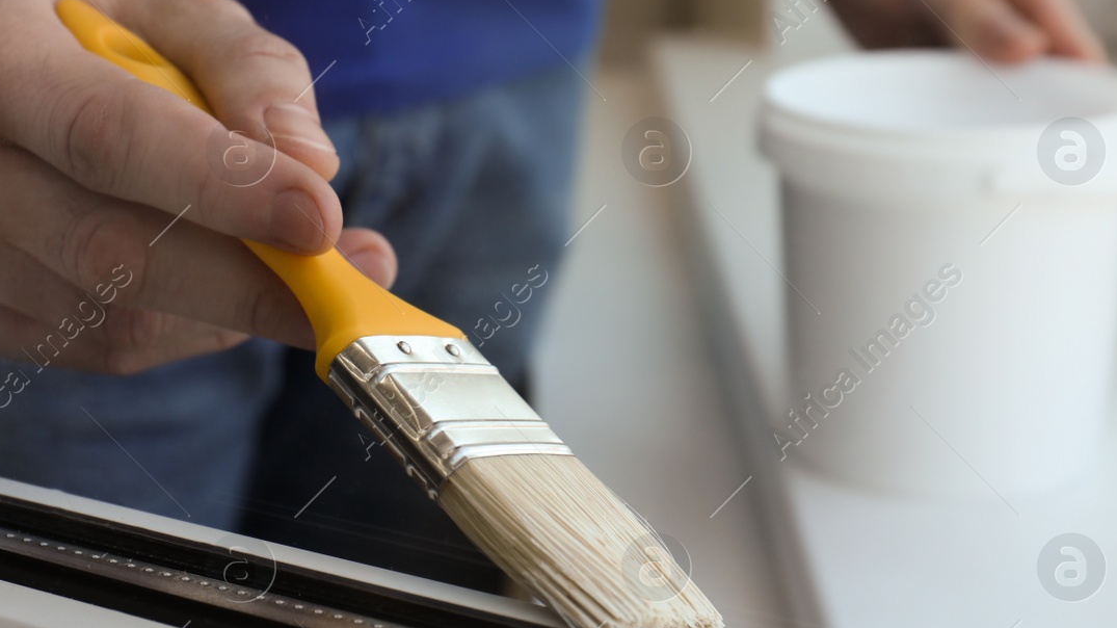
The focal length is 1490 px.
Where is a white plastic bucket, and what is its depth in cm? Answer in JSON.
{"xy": [956, 262], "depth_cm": 48.5}
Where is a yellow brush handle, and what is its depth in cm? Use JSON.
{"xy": [307, 275], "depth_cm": 34.2}
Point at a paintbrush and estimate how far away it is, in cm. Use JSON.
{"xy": [461, 428], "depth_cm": 31.6}
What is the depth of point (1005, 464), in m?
0.516
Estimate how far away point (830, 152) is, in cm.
48.9
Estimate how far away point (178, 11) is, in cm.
38.3
